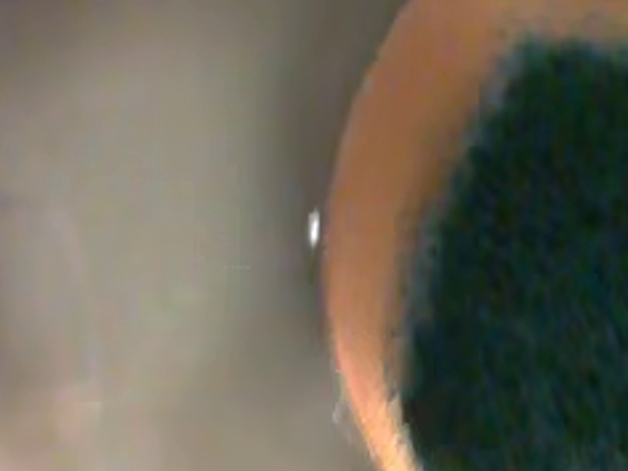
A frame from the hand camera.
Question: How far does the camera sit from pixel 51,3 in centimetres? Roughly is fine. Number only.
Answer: 9

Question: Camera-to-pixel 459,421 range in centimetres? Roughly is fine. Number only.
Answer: 7

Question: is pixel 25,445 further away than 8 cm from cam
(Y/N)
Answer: Y.

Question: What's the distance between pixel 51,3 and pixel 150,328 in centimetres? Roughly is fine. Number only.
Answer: 4

